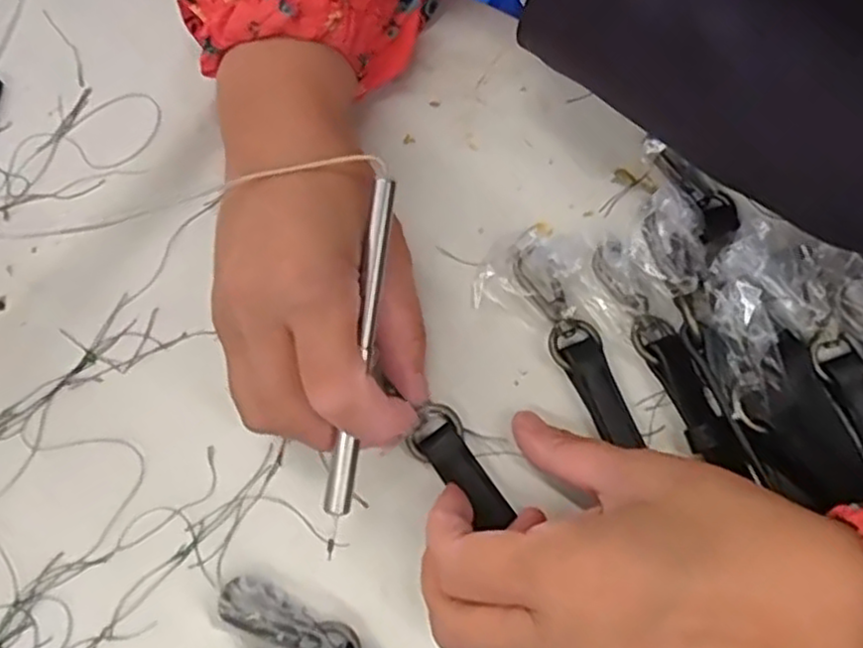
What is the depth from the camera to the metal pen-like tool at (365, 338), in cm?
26.1
